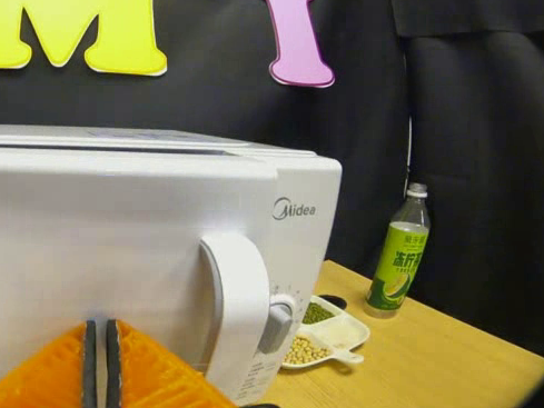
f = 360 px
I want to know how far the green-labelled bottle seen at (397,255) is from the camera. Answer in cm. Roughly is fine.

49 cm.

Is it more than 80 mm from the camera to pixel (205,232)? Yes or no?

Yes.

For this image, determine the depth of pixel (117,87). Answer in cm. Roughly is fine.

53 cm.

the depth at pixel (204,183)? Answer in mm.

150 mm.

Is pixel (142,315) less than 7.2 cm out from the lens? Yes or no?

No.

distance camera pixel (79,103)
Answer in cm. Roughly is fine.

49 cm.

